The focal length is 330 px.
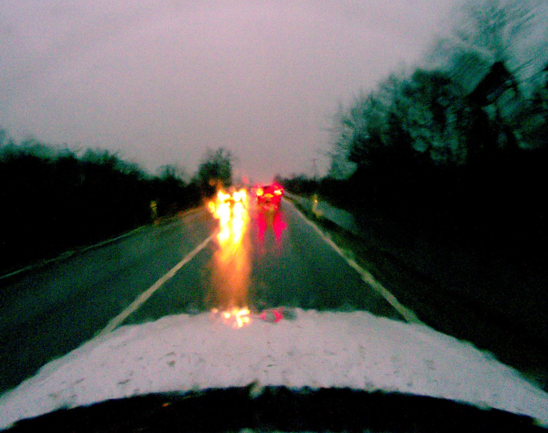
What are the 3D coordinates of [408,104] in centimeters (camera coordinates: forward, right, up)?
(2315, 949, 777)

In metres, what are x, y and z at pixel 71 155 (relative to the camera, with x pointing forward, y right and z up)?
(37.34, -23.43, 6.94)

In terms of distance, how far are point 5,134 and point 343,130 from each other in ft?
118

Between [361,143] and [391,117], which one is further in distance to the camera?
[361,143]

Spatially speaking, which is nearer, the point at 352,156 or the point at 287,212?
the point at 287,212

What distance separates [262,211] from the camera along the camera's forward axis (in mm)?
21035

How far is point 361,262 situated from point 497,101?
52.8 ft

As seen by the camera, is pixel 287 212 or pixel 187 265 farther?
pixel 287 212

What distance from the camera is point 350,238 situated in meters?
10.5

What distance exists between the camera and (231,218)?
1540cm

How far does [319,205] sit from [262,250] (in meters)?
9.89

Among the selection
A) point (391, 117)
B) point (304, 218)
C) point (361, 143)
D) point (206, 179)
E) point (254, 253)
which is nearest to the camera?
point (254, 253)

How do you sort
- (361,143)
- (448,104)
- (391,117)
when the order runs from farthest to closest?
(361,143) > (391,117) > (448,104)

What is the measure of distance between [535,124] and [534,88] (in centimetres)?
159

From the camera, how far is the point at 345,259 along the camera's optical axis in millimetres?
6988

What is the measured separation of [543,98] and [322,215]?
1150 cm

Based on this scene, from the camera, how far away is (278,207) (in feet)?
69.0

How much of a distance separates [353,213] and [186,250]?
13.6 meters

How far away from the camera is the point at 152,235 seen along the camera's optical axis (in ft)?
56.8

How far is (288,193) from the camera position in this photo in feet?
68.5

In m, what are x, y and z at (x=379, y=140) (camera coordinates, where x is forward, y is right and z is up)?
(24.58, 7.81, 5.55)

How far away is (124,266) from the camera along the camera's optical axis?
682 cm

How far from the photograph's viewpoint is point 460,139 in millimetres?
21615
